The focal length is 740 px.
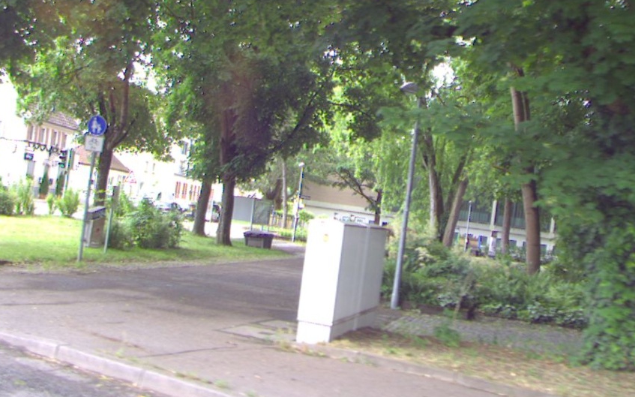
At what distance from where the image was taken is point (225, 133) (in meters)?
26.2

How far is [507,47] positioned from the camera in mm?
7680

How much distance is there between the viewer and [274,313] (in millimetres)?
11275

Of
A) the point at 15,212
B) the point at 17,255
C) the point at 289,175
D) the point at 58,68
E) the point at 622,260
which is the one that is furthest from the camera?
the point at 289,175

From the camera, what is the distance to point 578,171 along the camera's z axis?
7748mm

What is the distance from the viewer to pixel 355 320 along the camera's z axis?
8951mm

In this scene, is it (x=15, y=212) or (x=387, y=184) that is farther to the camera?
(x=387, y=184)

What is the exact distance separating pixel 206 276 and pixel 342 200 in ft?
185

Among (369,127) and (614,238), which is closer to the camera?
(614,238)

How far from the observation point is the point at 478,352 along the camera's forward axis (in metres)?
8.56

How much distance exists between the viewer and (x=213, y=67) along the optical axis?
21022mm

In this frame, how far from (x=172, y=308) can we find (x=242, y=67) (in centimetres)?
1779

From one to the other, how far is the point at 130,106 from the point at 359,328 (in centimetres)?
2447

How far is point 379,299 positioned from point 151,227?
1269 cm

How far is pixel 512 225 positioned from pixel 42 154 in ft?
136

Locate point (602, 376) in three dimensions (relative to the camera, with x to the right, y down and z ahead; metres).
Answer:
(3.07, 1.84, 7.95)

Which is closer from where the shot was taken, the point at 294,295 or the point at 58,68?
the point at 294,295

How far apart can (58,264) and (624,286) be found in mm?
10506

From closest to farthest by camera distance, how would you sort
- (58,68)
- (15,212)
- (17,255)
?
(17,255), (58,68), (15,212)

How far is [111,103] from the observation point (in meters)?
30.5

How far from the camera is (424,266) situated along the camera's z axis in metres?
15.8

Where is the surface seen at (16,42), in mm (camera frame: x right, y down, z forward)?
(-5850, -2921, 14434)

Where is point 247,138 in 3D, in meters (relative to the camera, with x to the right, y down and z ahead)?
(-2.35, -1.93, 24.83)
